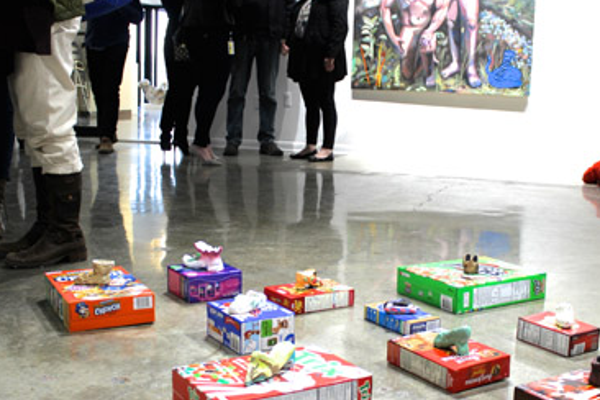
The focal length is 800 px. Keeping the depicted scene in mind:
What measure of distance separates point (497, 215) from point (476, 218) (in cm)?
16

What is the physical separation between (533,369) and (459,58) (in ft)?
15.4

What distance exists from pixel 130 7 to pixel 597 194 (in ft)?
9.58

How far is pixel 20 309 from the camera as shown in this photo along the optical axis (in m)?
2.03

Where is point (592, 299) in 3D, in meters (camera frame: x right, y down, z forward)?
(0.84, 0.29, 2.25)

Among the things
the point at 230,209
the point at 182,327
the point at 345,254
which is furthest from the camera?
the point at 230,209

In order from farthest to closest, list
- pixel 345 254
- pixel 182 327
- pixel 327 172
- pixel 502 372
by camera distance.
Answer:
pixel 327 172 > pixel 345 254 > pixel 182 327 > pixel 502 372

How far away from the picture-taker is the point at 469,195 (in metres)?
4.18

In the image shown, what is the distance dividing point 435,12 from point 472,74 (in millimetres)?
563

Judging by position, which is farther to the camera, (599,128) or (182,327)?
(599,128)

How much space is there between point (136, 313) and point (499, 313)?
936 mm

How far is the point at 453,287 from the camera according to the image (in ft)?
6.74

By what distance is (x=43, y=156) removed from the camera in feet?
7.70

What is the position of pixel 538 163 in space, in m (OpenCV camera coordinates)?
(1.80, -0.28, 5.97)

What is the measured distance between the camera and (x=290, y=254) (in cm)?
269

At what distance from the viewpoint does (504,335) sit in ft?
6.27

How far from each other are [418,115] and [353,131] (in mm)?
557

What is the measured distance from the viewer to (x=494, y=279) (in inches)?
84.4

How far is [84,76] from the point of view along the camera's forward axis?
27.4 ft

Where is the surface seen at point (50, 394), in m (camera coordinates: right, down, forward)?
(-0.47, 0.37, 1.50)

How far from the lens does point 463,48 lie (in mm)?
6081

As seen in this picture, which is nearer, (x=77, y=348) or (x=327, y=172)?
(x=77, y=348)
